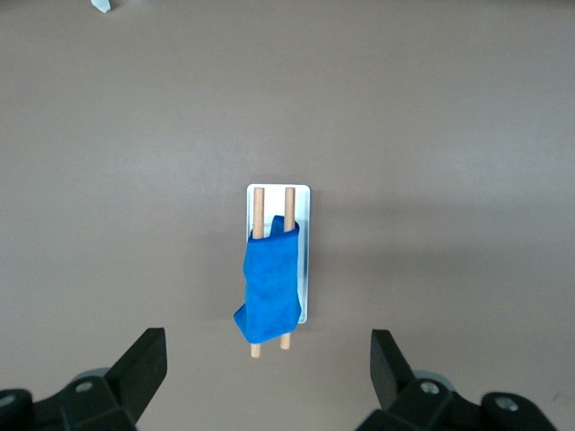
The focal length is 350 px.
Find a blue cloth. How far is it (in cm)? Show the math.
Location: (270, 312)
Edges: (244, 275), (297, 285)
Apparent size = sqrt((297 - 244)**2 + (285 - 275)**2) = 54 px
Real size ~ 7.9 cm
Distance = focal length * real size / apparent size = 350 * 7.9 / 54 = 51.2 cm
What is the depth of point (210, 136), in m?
0.593
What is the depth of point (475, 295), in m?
0.602
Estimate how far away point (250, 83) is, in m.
0.582
